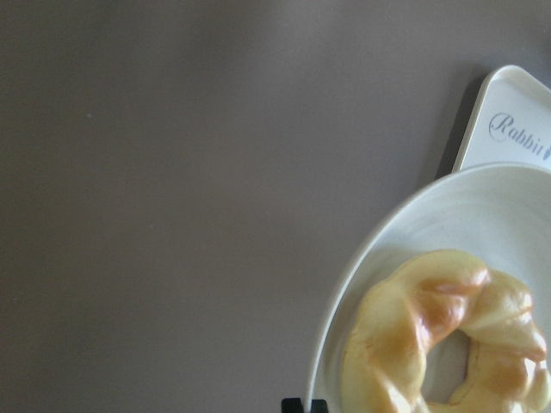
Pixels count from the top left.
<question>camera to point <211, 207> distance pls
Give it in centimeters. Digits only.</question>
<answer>28</answer>
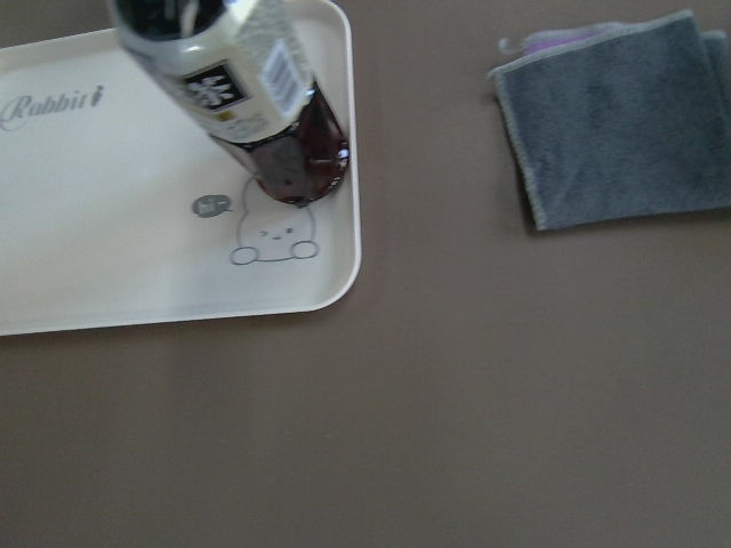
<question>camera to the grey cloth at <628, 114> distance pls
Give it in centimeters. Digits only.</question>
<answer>33</answer>
